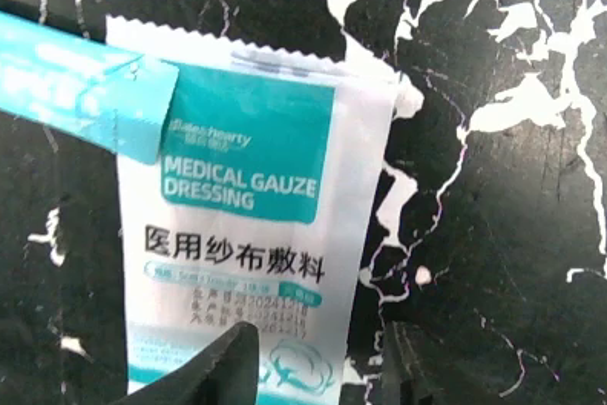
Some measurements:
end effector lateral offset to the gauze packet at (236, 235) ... left 0.7 inches
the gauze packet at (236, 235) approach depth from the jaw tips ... 0.6 inches
